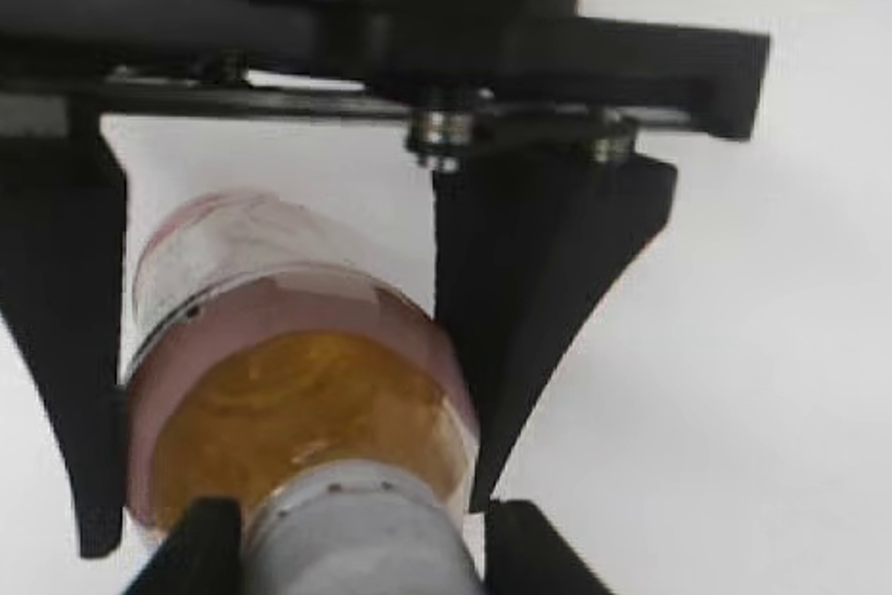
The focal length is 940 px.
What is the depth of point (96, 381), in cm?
13.1
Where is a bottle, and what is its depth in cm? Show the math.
Pixel: (297, 391)
Edge pixels: (129, 492), (471, 463)
Span in the image = √((471 − 129)² + (492 − 463)²) = 343 px
Physical span ≈ 5.5 cm
Distance = focal length × physical span / span in the image = 940 × 5.5 / 343 = 15.1 cm
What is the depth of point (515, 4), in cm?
10.9
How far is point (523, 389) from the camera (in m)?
0.167
